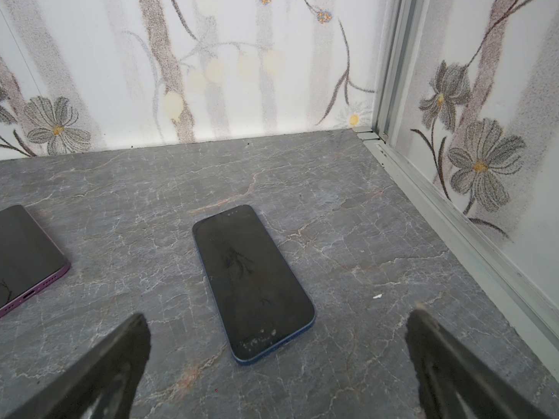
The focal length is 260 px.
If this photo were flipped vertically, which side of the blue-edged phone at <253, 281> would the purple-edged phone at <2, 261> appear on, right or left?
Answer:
left
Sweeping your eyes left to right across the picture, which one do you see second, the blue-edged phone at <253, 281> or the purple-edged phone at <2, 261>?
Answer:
the blue-edged phone
